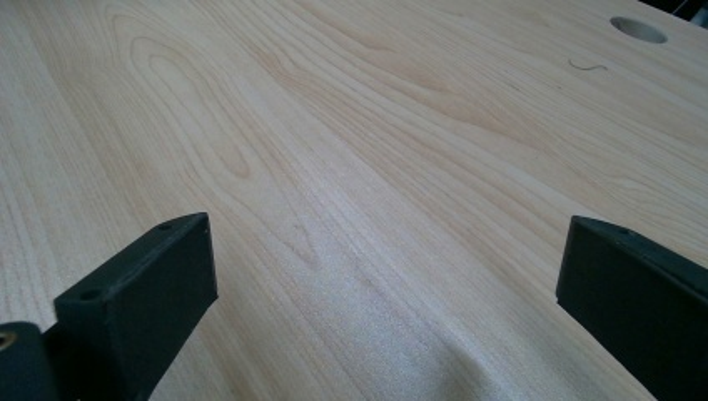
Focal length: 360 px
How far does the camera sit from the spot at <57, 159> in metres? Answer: It's about 0.140m away.
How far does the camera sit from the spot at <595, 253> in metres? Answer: It's about 0.080m away.
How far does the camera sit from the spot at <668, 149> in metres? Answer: It's about 0.207m away.
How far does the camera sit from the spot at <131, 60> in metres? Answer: It's about 0.187m away.
